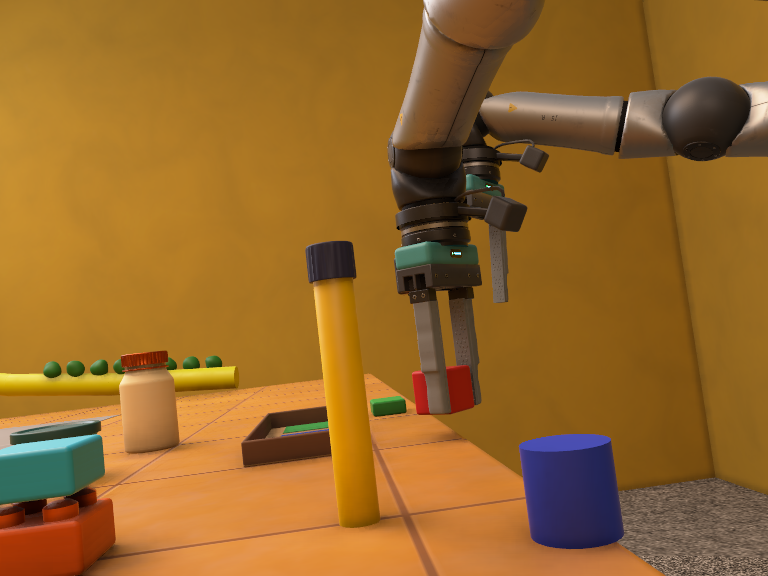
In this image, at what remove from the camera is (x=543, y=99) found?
782 millimetres

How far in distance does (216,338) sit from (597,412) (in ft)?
5.99

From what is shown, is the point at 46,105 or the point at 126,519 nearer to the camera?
the point at 126,519

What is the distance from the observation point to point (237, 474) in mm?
534

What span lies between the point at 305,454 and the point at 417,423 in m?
0.18

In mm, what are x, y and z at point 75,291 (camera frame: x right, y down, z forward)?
(-1399, 16, 2985)

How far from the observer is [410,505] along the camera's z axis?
0.37 m

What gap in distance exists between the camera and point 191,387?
173.6 cm

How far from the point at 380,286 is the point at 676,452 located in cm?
162.6

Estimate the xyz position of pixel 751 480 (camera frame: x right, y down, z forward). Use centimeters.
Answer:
(161.0, 84.3, 288.2)

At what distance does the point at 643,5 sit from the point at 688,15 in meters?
0.43

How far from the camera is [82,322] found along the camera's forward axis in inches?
117.14

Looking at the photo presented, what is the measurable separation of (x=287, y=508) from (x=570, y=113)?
57.1 cm

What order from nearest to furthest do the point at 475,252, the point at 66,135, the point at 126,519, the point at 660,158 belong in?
1. the point at 126,519
2. the point at 475,252
3. the point at 66,135
4. the point at 660,158

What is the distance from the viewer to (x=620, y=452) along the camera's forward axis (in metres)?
3.13

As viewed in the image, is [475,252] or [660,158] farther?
[660,158]

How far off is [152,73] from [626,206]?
236.8 centimetres

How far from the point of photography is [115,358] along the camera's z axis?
9.757ft

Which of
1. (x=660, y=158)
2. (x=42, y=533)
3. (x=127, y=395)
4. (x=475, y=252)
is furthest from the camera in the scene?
(x=660, y=158)

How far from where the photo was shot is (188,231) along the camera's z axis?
3050 millimetres

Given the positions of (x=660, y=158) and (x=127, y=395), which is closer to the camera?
(x=127, y=395)

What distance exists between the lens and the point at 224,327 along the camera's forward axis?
3.03m

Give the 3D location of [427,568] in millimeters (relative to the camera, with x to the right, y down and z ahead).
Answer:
(18, 115, 269)
